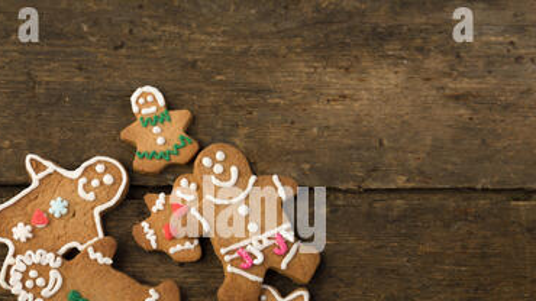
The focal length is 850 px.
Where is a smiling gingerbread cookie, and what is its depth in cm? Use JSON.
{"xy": [158, 132], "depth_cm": 58.4}
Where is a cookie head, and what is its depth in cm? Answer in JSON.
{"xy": [223, 167], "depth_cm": 57.7}
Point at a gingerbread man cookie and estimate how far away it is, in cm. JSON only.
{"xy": [235, 223], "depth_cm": 57.0}
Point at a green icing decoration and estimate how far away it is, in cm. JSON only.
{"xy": [167, 151], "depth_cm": 58.1}
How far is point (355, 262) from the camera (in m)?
0.584
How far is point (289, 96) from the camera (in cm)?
59.7
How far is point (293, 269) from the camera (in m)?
0.570
